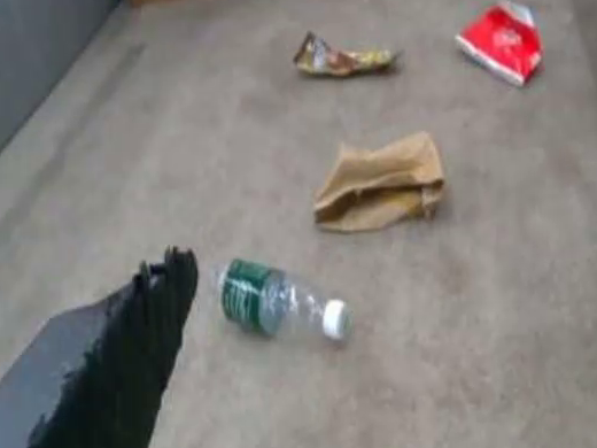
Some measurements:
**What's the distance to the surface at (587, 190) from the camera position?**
69 cm.

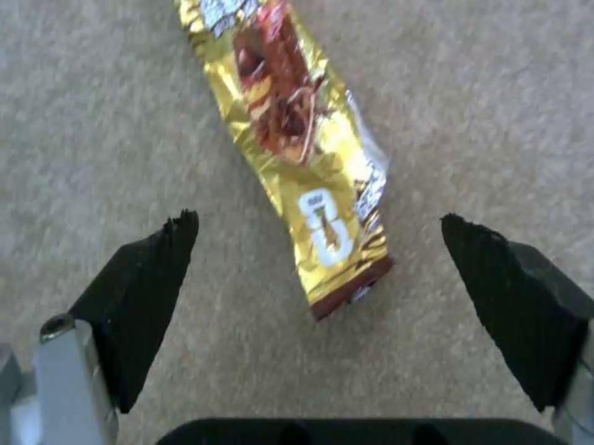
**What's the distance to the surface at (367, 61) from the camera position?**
20 cm.

